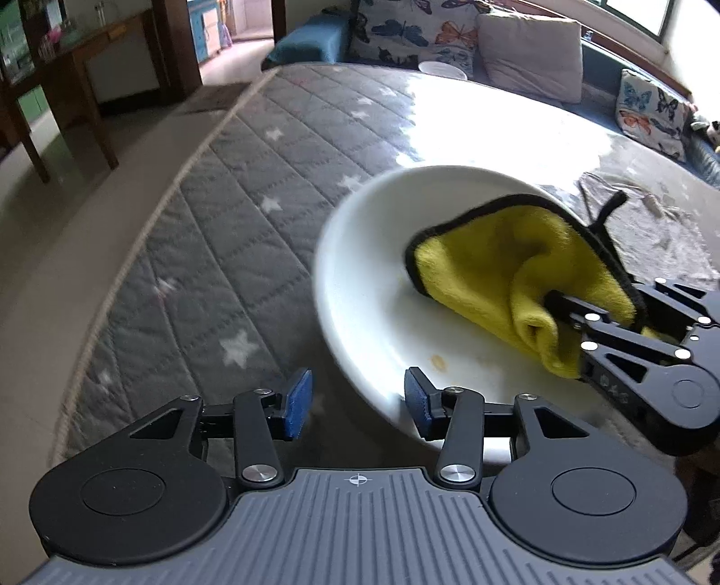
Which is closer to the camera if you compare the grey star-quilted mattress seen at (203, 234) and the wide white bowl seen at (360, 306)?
the wide white bowl
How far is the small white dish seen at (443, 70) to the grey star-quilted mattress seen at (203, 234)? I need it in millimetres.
1309 mm
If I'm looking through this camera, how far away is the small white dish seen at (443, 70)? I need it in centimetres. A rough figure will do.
112 cm
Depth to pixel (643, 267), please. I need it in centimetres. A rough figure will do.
27 cm
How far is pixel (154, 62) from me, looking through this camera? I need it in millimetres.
1456 mm
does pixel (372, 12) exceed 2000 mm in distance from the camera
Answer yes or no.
no
